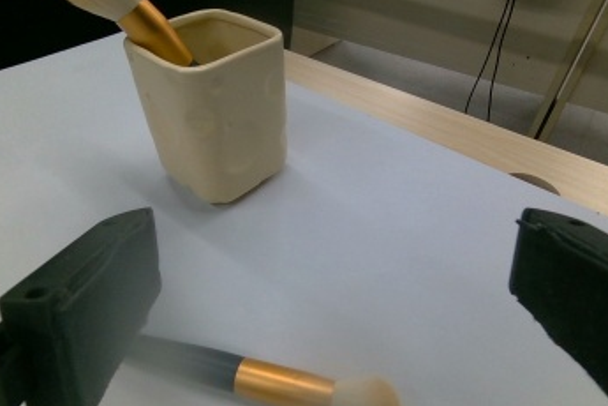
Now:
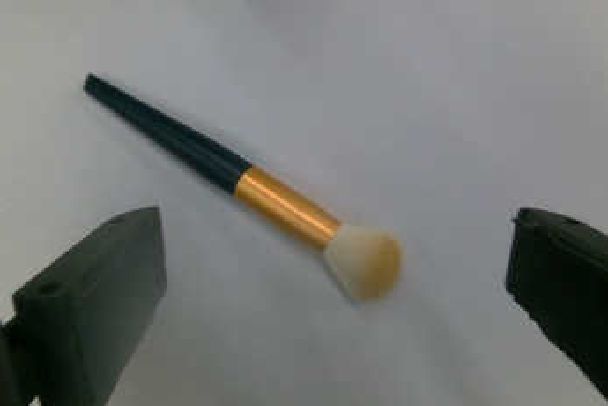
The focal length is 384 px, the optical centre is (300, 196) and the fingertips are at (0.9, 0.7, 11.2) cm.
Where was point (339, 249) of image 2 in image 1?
[340, 399]
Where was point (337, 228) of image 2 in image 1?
[333, 384]
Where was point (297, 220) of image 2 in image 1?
[296, 390]
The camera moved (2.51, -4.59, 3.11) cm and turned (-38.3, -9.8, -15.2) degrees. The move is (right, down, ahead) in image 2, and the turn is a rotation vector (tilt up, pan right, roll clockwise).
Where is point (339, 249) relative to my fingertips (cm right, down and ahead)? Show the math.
Same point in image 1: (340, 399)
Lens distortion: small
Without the rotation = (340, 399) rotated by (38.3, 9.8, 15.2) degrees = (384, 141)
Disparity in y = 141 − 249 = -108 px
Pixels from centre = 141 − 196 = -55 px
Depth = (focal length × move down − pixels from centre × move ahead) / disparity = (384 × (-4.59) − (-55) × 3.11) / (-108) = (-1762.56 − (-171.05)) / (-108) = -1591.51 / (-108) = 14.7 cm
Right of the camera = (x − centre x) × depth / focal length = (339 − 300) × 14.7 / 384 = 1.5 cm
Down from the camera = (y − centre y) × depth / focal length = (249 − 196) × 14.7 / 384 = 2.0 cm
From the fingertips = (right, down, depth) − fingertips = (1.5, 2.0, 14.7) − (0.9, 0.7, 11.2) = (0.6, 1.3, 3.5) cm
Would closing now pinch that exact spot? no
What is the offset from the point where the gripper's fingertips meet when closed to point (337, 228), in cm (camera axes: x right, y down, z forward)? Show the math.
Same point in image 1: (333, 384)
Lens distortion: small
Without the rotation = (333, 384) rotated by (38.3, 9.8, 15.2) degrees = (382, 127)
Disparity in y = 127 − 228 = -101 px
Pixels from centre = 127 − 196 = -69 px
Depth = (focal length × move down − pixels from centre × move ahead) / disparity = (384 × (-4.59) − (-69) × 3.11) / (-101) = (-1762.56 − (-214.59)) / (-101) = -1547.97 / (-101) = 15.3 cm
Right of the camera = (x − centre x) × depth / focal length = (337 − 300) × 15.3 / 384 = 1.5 cm
Down from the camera = (y − centre y) × depth / focal length = (228 − 196) × 15.3 / 384 = 1.3 cm
From the fingertips = (right, down, depth) − fingertips = (1.5, 1.3, 15.3) − (0.9, 0.7, 11.2) = (0.6, 0.6, 4.1) cm
Would closing now pinch that exact spot? no
